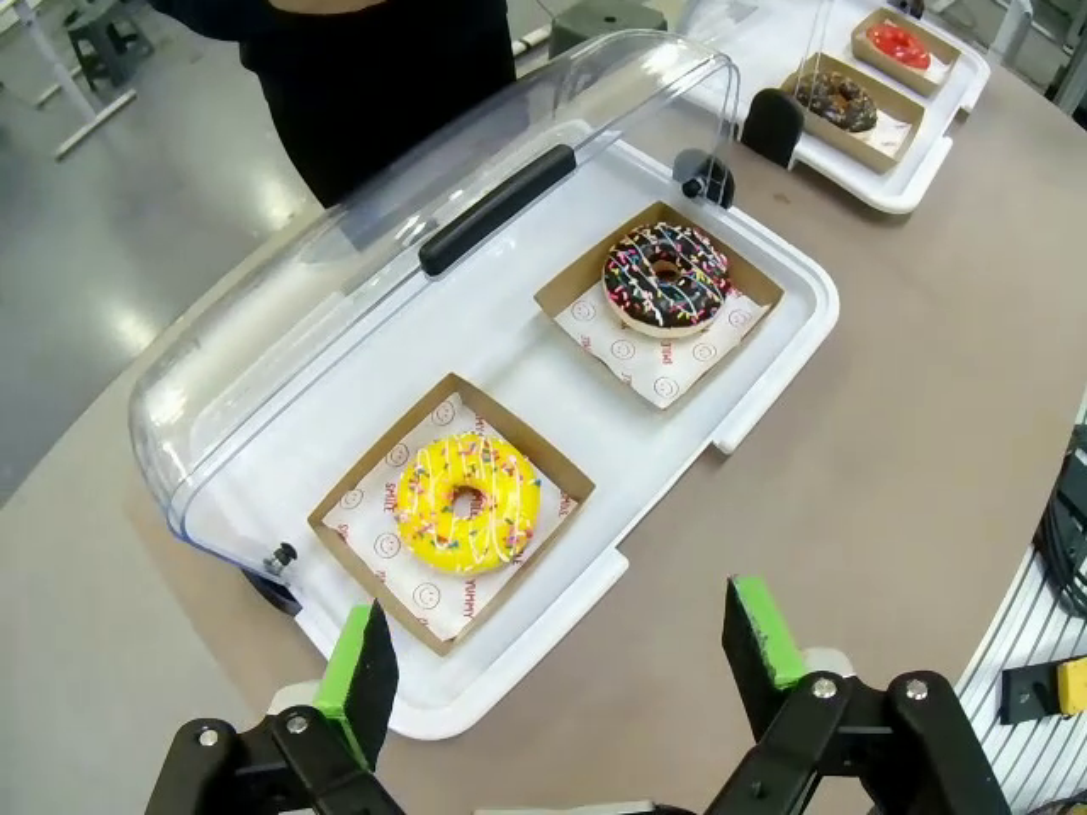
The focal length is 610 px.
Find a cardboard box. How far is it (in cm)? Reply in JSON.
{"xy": [518, 433], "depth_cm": 40.9}
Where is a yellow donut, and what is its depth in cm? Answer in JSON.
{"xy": [473, 544], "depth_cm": 36.8}
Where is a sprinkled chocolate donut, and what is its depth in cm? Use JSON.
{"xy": [666, 275], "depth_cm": 45.2}
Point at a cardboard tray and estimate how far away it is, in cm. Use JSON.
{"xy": [867, 51], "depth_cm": 58.1}
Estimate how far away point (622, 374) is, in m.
0.43
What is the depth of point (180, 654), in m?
1.22
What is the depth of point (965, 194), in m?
0.52
